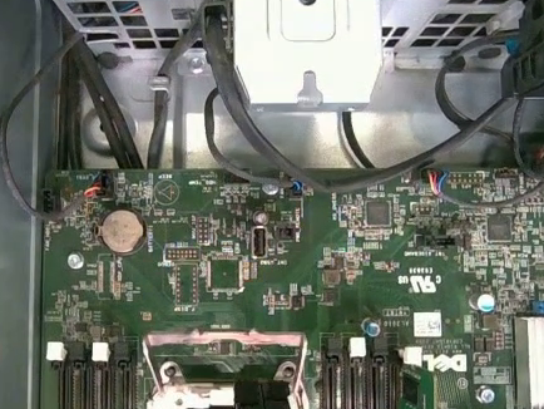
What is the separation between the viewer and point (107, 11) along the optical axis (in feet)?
0.683

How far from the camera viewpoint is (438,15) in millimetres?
224

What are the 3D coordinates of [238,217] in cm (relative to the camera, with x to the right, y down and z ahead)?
(-1.6, 0.6, 24.1)

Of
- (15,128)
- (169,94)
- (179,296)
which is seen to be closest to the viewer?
(15,128)

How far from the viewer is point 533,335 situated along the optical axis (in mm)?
236

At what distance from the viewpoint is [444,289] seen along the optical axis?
244mm

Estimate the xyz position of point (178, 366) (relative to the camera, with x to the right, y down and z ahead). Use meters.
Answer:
(-0.044, 0.076, 0.228)

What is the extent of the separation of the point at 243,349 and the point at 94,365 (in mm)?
70

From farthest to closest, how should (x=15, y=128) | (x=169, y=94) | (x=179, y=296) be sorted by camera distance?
(x=169, y=94), (x=179, y=296), (x=15, y=128)

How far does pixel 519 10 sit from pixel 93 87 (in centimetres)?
19.9

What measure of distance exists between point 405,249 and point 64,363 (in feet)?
0.555

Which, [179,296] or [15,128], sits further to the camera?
[179,296]

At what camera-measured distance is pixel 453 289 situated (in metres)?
0.244

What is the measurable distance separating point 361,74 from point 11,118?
0.481 feet

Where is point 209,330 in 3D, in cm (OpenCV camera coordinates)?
(-3.0, 6.0, 23.4)

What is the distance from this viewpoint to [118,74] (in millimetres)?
260

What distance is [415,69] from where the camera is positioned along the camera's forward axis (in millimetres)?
267

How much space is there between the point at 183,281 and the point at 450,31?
173 mm

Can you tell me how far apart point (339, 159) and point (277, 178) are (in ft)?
0.123

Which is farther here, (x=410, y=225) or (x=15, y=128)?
(x=410, y=225)

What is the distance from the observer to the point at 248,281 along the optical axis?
0.782ft

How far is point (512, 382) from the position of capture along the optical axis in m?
0.243
